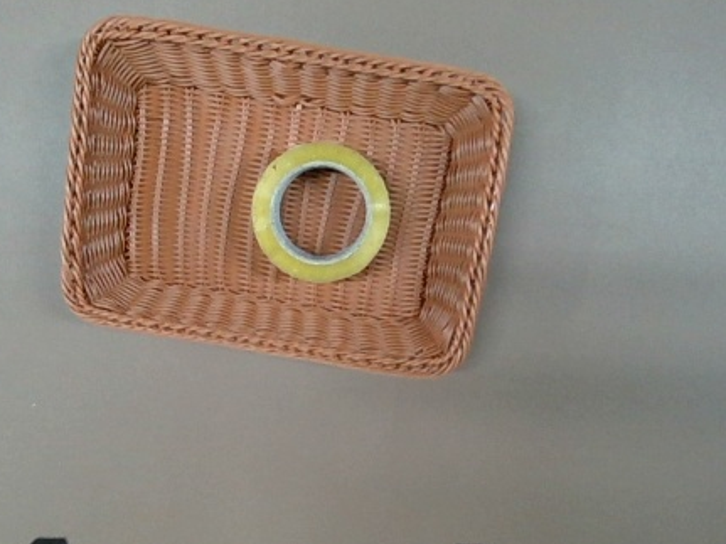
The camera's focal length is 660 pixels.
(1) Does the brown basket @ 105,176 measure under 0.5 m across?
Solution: Yes.
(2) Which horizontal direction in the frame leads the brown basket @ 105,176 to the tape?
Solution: Right.
